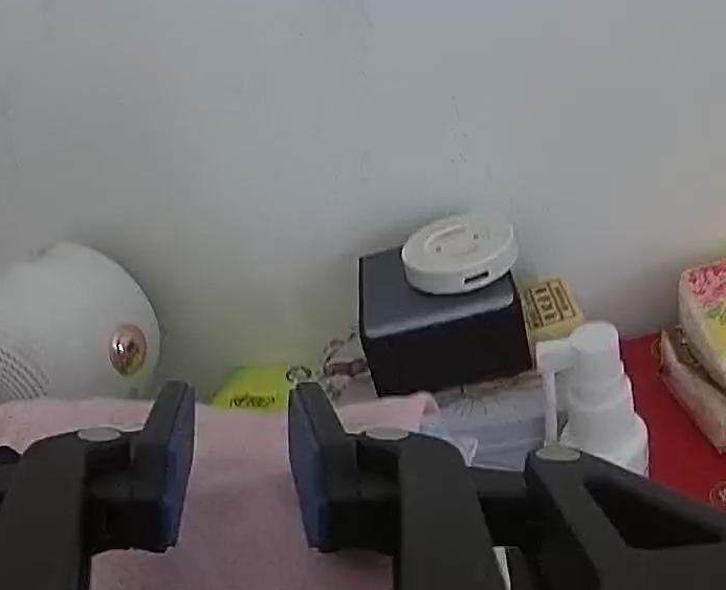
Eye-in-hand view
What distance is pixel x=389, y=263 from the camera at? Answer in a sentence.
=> From the viewpoint of this photo, pixel x=389, y=263 is 28.4 cm away.
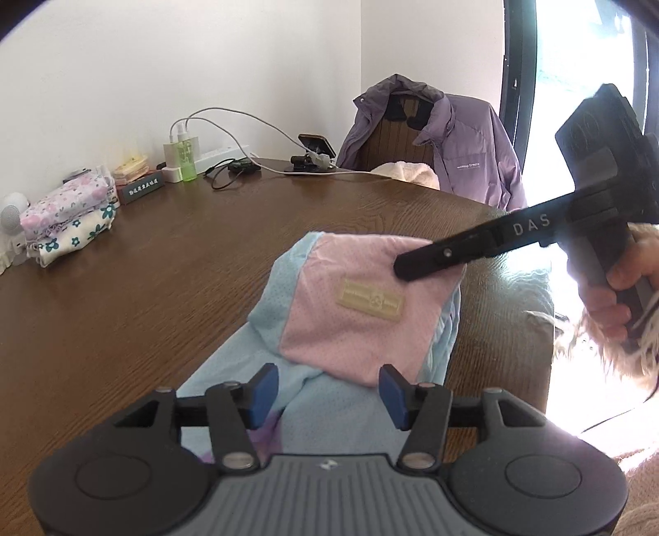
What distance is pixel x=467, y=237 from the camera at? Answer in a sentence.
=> From the viewpoint of this photo, pixel x=467, y=237 is 15.3 cm away.
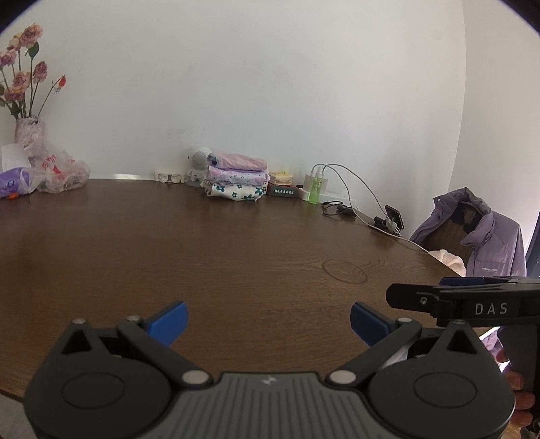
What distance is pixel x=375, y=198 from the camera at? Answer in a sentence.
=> From the viewpoint of this photo, pixel x=375, y=198 is 104.4 cm away.
